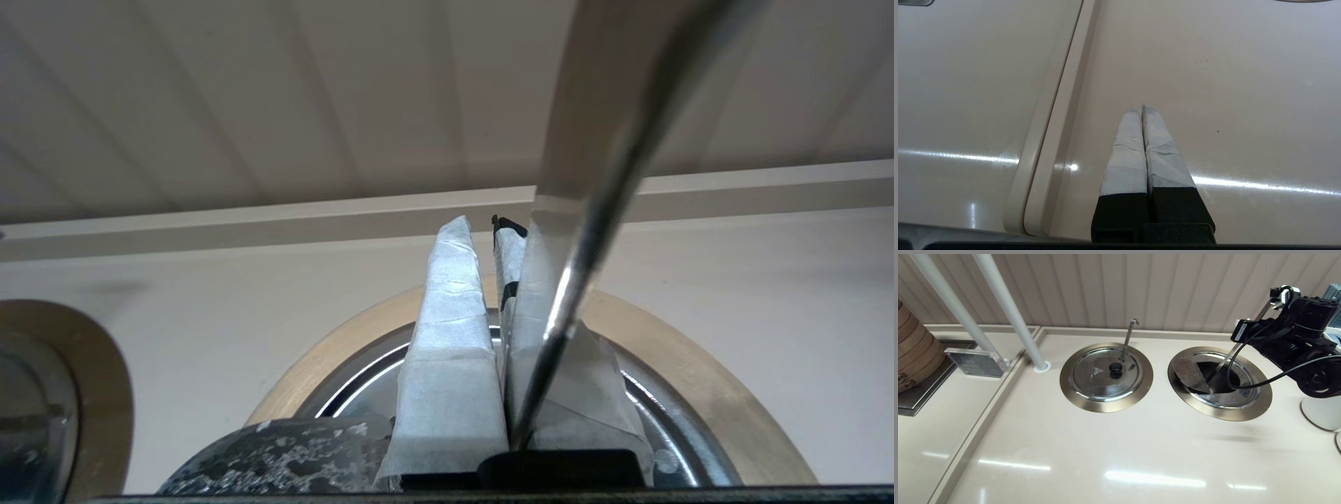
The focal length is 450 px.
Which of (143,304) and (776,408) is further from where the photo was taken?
(143,304)

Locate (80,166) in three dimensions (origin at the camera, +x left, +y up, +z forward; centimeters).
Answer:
(27.1, 6.4, 32.6)

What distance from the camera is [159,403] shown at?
10.94 inches

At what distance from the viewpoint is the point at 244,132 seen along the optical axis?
0.969ft

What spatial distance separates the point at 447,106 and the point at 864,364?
0.886 feet

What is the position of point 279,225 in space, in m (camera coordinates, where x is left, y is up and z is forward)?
(0.124, 0.020, 0.325)

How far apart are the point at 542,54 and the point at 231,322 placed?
0.261m

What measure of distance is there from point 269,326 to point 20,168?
0.230 meters

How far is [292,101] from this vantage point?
27.6 cm

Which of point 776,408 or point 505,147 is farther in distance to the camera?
point 505,147

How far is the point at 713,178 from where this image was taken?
11.33 inches

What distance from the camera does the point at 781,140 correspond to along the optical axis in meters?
0.284

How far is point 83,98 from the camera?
28.2cm

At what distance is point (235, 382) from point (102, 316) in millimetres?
132

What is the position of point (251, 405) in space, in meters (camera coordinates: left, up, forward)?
(0.120, -0.091, 0.270)

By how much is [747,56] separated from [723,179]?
74 mm

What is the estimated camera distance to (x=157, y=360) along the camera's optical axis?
297 mm

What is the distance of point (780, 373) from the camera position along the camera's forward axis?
0.243 m

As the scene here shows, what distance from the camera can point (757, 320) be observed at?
0.261 m

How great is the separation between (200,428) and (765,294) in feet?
1.136
